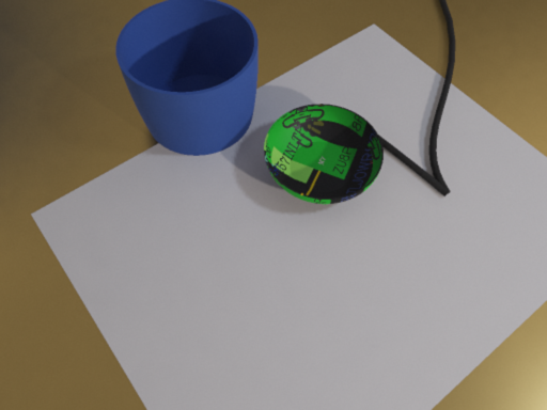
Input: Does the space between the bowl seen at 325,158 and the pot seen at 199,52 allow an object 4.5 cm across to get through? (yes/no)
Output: No.
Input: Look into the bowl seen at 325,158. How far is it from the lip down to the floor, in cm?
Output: 2.6 cm.
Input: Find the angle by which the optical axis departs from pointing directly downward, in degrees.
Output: 31 degrees.
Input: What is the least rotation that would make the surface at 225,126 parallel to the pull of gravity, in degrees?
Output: 5 degrees.
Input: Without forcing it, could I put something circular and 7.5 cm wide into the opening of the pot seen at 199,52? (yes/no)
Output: Yes.
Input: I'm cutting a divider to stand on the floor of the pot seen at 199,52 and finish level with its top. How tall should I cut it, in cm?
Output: 8.4 cm.
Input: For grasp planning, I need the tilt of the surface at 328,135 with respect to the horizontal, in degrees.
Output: 30 degrees.
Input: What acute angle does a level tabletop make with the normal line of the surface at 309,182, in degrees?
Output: 90 degrees.
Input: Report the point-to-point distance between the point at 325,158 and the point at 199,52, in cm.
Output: 16.6 cm.
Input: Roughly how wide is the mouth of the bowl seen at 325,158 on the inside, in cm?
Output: 10.1 cm.
